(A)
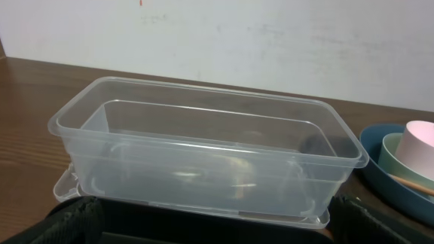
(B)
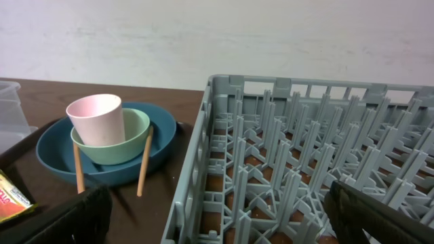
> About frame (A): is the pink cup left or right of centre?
Right.
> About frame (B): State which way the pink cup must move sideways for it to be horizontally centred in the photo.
Right.
